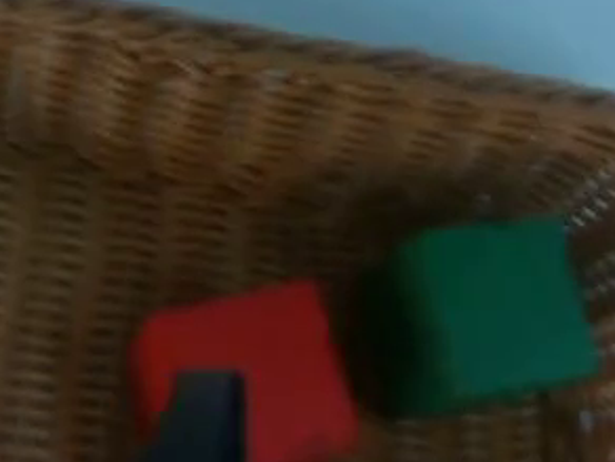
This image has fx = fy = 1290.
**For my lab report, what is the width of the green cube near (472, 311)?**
6.9 cm.

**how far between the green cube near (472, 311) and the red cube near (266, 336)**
6.4 cm.

